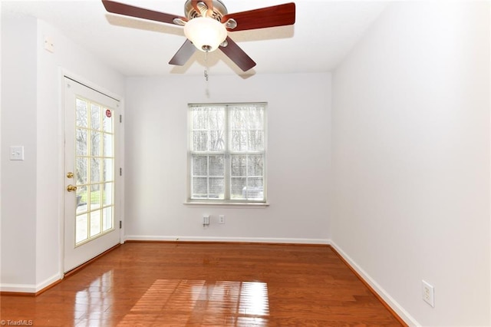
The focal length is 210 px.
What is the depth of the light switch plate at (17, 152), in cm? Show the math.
Opposite edges: (17, 145), (17, 160)
Actual span ≈ 13.8 cm
Apparent span = 160 − 145 = 15 px
Depth = focal length × actual span ÷ apparent span = 210 × 13.8 ÷ 15 = 193.2 cm
